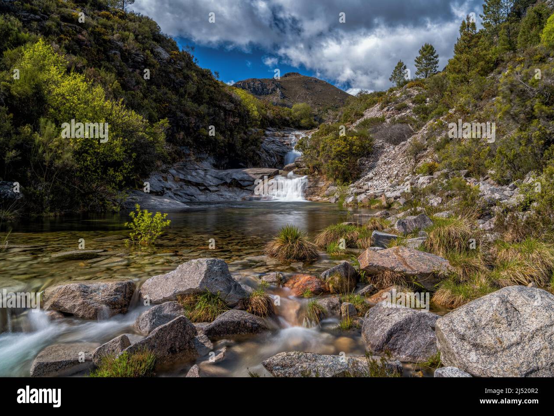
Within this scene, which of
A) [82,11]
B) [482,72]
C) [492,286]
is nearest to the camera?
[492,286]

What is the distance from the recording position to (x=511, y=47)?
3742 centimetres

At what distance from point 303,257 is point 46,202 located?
51.7 ft

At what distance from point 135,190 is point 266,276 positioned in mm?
22711

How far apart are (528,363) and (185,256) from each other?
7.86 metres

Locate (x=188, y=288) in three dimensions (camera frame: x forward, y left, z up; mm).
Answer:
(5594, 1791, -1631)

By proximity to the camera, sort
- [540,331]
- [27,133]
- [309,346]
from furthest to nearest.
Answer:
[27,133], [309,346], [540,331]

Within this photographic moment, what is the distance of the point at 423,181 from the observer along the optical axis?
19802 millimetres

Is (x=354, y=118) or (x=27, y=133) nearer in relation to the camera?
(x=27, y=133)

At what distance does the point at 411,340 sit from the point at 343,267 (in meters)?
2.61

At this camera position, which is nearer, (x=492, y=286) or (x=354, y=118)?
(x=492, y=286)

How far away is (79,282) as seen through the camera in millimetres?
5846

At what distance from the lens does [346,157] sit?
32.8 m

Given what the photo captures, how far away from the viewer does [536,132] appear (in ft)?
35.9

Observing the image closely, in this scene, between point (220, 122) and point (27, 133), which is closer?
point (27, 133)

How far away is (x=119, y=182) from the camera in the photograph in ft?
76.4

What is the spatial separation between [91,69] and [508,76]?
31721 mm

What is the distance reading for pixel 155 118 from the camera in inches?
1275

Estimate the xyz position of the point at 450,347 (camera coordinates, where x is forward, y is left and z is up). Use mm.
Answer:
(3634, -2283, -1834)

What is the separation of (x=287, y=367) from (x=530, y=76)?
15766 millimetres

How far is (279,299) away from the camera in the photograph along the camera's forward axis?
5937 millimetres

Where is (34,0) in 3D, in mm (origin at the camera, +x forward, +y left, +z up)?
(29664, 25898, 22153)

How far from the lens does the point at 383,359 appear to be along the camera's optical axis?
3488mm
